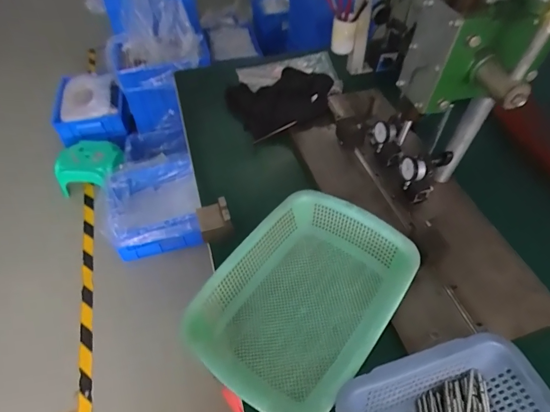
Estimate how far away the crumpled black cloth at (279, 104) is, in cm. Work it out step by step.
Opposite edges: (236, 118), (332, 79)
Actual size: about 22.9 cm
Size in pixels = sqrt((332 - 236)^2 + (118 - 79)^2) = 104 px
Focal length: about 380 px
Depth = focal length * actual size / size in pixels = 380 * 22.9 / 104 = 83.7 cm
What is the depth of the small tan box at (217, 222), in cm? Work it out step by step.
Opposite edges: (210, 204), (219, 240)
Actual size: about 6.3 cm
Size in pixels = sqrt((219 - 210)^2 + (240 - 204)^2) = 37 px
Depth = focal length * actual size / size in pixels = 380 * 6.3 / 37 = 64.7 cm
